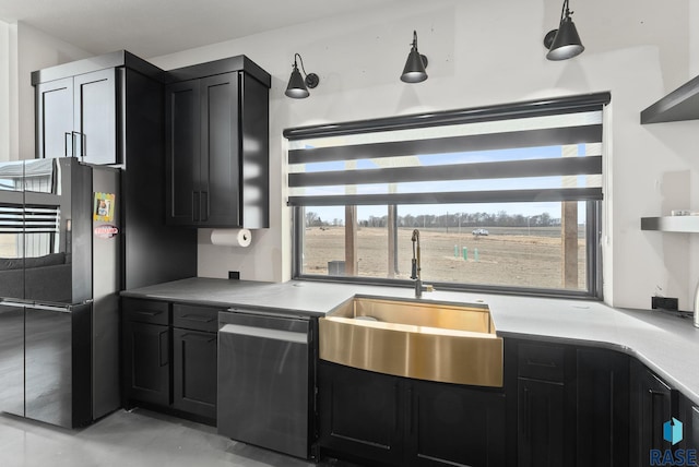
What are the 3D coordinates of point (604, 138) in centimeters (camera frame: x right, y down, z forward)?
(160, -60, 211)

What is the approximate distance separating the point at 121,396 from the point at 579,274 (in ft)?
11.1

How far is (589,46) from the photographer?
2.07 meters

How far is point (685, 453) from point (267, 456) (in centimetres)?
195

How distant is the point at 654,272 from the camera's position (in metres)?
1.97

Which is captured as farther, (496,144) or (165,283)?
(165,283)

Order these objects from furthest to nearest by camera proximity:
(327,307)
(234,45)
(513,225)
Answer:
(234,45) > (513,225) > (327,307)

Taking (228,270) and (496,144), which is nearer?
(496,144)

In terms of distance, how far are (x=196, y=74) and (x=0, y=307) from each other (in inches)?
86.1

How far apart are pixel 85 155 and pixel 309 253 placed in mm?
1919

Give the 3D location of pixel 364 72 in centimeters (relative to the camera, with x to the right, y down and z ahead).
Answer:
(11, -123, 258)

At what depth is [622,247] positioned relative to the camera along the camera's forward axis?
6.64ft

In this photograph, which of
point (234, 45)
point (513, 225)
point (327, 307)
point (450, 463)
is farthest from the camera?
point (234, 45)

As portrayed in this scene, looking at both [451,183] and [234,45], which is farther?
[234,45]

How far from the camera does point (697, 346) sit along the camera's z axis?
4.63 ft

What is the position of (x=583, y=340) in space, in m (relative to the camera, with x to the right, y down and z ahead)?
(1.03, 0.47, 1.48)

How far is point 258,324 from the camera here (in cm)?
204

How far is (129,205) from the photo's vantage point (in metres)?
2.51

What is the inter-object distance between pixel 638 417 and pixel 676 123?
63.6 inches

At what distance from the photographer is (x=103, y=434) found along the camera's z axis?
221 centimetres

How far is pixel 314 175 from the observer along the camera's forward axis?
2.82m

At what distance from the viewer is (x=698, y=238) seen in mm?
1852

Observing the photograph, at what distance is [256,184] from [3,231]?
5.47 feet
